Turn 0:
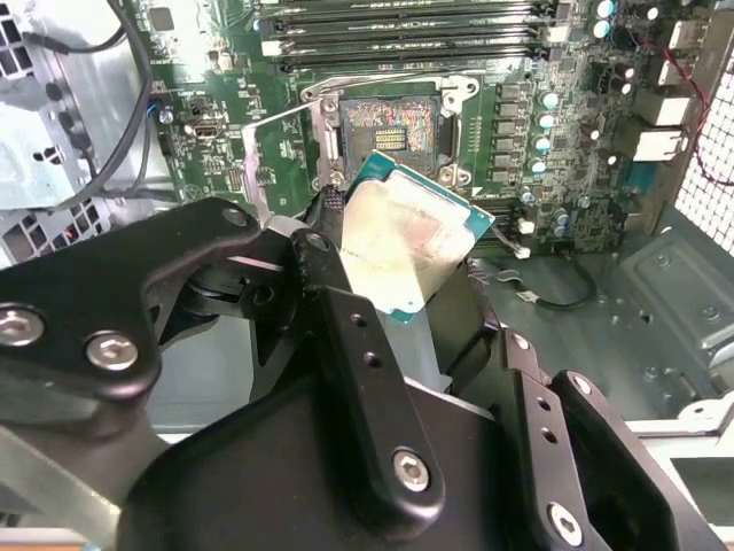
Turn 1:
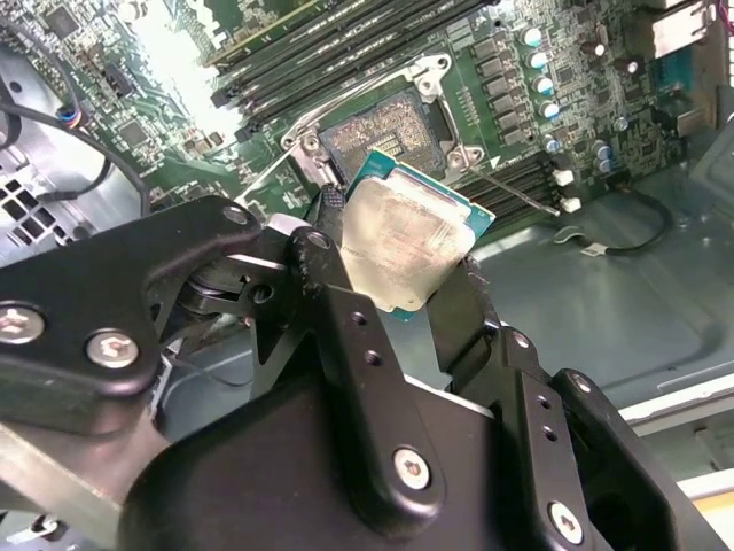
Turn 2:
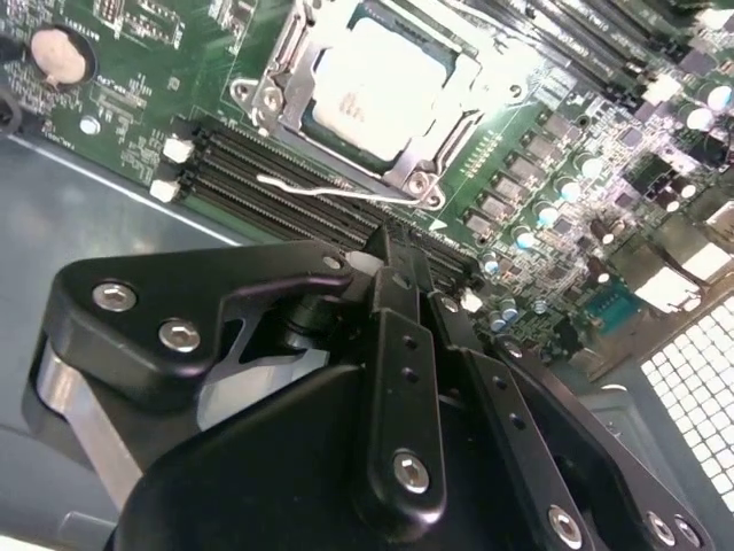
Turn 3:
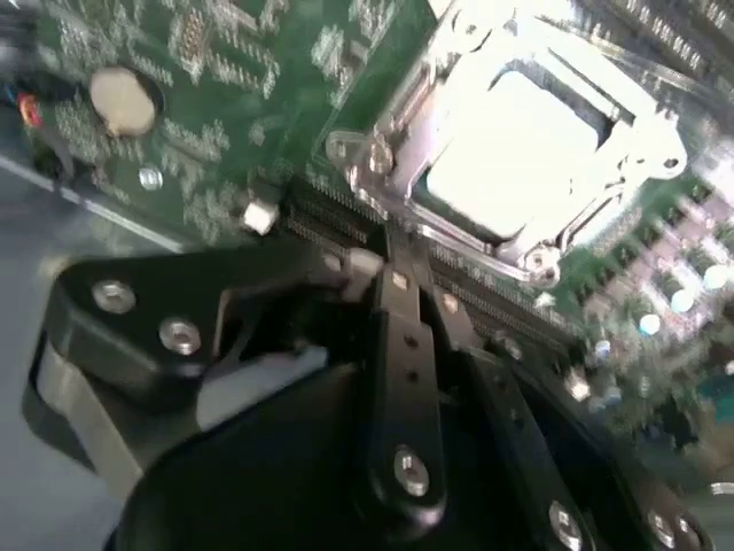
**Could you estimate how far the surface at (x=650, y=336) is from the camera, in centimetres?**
19.2 cm

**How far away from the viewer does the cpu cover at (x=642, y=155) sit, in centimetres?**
14.4 cm

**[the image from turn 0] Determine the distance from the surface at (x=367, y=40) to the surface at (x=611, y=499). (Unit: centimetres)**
23.6 cm

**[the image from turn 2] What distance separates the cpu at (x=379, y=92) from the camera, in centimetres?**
17.4 cm

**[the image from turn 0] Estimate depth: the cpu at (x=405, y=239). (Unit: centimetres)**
14.3 cm

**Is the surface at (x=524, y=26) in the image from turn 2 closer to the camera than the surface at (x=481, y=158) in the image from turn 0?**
Yes

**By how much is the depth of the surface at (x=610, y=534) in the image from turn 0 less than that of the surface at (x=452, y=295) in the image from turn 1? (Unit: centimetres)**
6.1 cm

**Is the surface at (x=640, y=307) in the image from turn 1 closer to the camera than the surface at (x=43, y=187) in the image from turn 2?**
No

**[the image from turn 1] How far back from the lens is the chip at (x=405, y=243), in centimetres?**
14.4 cm

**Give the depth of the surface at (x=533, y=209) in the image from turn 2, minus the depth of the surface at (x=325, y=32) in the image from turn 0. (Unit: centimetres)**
-3.8 cm

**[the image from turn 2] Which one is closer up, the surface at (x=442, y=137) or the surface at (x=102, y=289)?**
The surface at (x=102, y=289)

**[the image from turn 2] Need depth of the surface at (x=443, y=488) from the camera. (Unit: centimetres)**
6.3 cm

